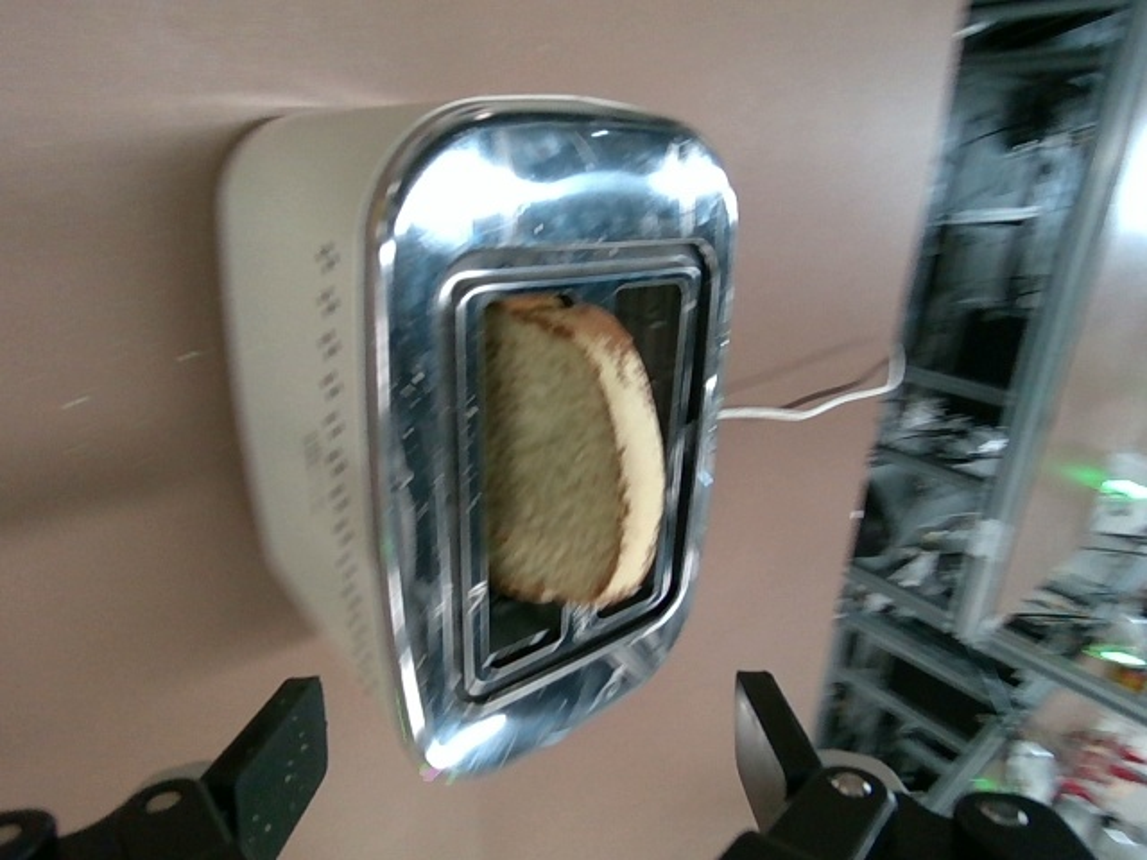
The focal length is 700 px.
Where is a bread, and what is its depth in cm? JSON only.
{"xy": [570, 438], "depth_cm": 21.2}
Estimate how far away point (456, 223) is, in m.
0.18
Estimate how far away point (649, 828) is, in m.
0.75
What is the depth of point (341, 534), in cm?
23.4
